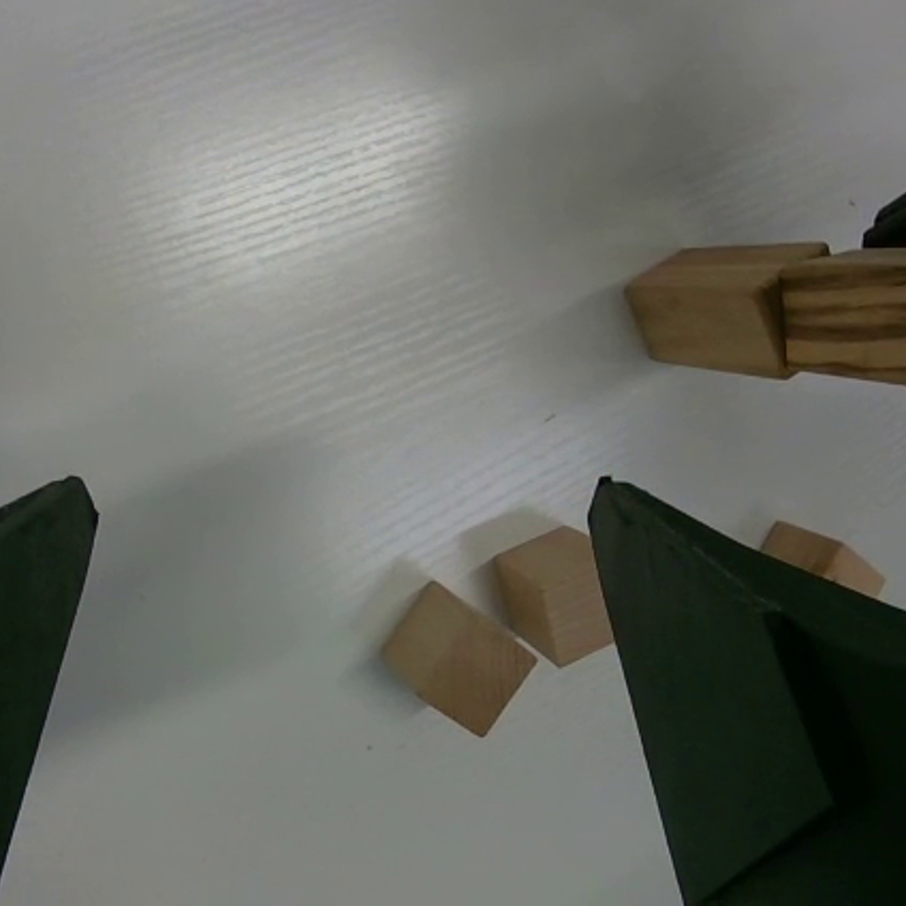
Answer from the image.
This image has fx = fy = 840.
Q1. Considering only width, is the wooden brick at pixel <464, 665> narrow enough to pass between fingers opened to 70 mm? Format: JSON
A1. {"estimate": true}

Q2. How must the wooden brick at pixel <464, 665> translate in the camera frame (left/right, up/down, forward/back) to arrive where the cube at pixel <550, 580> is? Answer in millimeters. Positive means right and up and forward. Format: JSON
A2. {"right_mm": 27, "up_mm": 23, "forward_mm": 9}

